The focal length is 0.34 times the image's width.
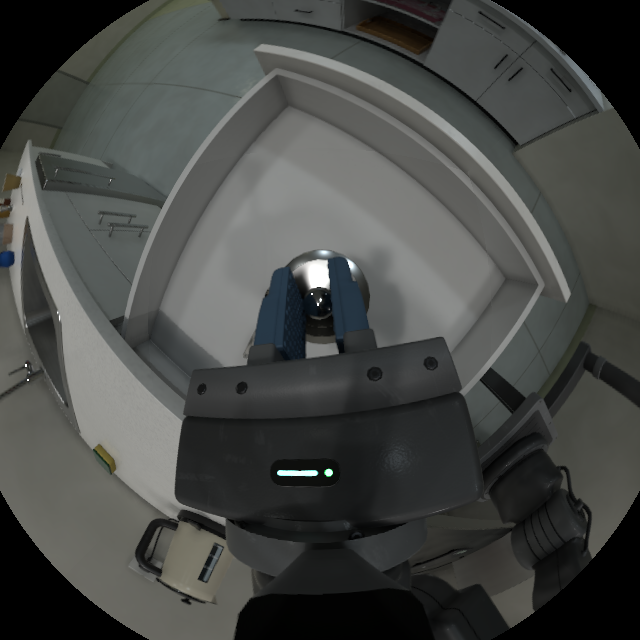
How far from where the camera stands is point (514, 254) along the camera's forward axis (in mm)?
193

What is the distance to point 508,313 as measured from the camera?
0.734 feet

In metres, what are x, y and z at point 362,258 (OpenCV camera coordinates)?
(0.056, -0.081, 0.277)

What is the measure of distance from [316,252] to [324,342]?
0.064 meters

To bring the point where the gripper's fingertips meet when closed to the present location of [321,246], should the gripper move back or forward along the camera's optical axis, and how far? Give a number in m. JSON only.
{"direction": "forward", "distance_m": 0.148}

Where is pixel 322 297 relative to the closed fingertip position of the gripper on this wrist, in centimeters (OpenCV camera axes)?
(0.4, 0.7, -0.2)

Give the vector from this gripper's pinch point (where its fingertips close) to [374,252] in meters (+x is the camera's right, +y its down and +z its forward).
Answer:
(0.075, -0.069, 0.144)

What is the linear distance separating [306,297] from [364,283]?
1.67 inches

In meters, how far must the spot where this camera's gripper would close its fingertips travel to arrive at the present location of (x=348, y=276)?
0.033

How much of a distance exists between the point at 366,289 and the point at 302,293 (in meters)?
0.044

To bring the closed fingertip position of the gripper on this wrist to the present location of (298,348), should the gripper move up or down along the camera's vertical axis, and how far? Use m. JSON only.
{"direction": "down", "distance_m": 0.034}

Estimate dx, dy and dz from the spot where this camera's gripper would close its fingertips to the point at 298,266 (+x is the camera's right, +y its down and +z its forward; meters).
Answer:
(-0.012, -0.016, 0.014)

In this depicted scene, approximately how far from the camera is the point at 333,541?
0.031m

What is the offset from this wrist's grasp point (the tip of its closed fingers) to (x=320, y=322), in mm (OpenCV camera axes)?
(3, 22, 22)

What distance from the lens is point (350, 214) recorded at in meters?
0.263

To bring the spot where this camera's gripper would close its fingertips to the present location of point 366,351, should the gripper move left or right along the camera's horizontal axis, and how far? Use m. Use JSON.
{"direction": "right", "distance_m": 0.017}

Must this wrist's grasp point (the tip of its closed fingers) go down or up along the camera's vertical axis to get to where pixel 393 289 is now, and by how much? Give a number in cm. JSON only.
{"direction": "up", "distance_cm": 2.2}

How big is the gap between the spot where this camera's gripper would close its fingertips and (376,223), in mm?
188

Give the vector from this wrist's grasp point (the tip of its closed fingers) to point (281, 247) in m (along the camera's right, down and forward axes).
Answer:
(-0.049, -0.078, 0.152)

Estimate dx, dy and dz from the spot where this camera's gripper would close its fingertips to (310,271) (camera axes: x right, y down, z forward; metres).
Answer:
(-0.004, -0.012, 0.014)
